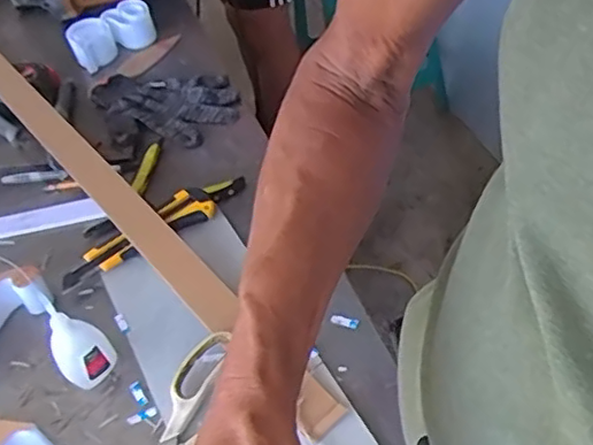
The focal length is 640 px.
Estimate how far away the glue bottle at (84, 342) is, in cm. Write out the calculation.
Edges: (41, 297), (113, 369)
True span ≈ 8.8 cm
Span in the image = √((113 − 41)² + (369 − 297)²) = 102 px
Distance = focal length × true span ÷ span in the image = 640 × 8.8 ÷ 102 = 55.2 cm
